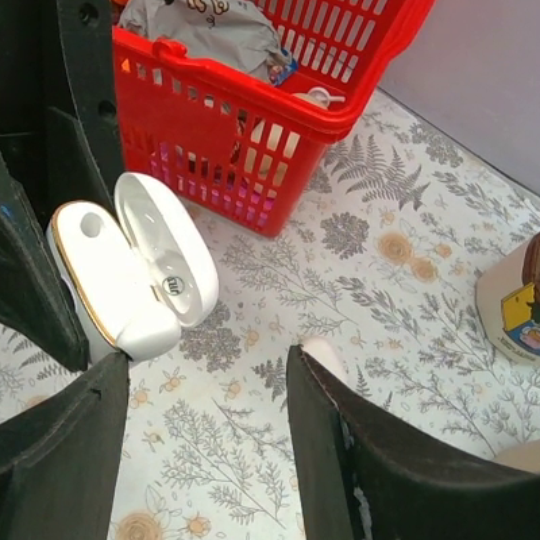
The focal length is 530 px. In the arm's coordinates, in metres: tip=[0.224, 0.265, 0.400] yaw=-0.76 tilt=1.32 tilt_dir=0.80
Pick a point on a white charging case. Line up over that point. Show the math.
White charging case: at (138, 273)
Spot straight below the gripper: (195, 491)
Error right in the image ≈ -0.021 m
Error up in the image ≈ 0.031 m
Image right, in the arm's axes = (cos(yaw), sin(yaw)) = (cos(-0.76), sin(-0.76)) = (0.725, -0.689)
Image up, in the arm's axes = (-sin(yaw), cos(yaw)) = (0.689, 0.725)
Move = error right × image right + error up × image up = -0.021 × (0.725, -0.689) + 0.031 × (0.689, 0.725) = (0.006, 0.037) m
Goal = tip + move = (0.224, 0.265) + (0.006, 0.037) = (0.230, 0.302) m
Length of the move = √(0.006² + 0.037²) = 0.037 m
Lined up before the move (within 0.02 m)? 0.037 ≥ 0.02, so no
